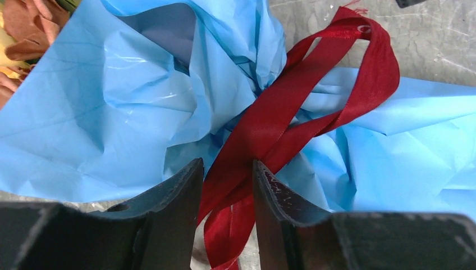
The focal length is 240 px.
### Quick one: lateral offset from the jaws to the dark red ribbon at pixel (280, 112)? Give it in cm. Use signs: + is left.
-3.1

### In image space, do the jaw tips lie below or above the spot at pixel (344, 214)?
above

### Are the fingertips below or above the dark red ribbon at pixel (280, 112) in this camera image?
below

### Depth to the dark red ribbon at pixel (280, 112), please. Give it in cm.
14.2

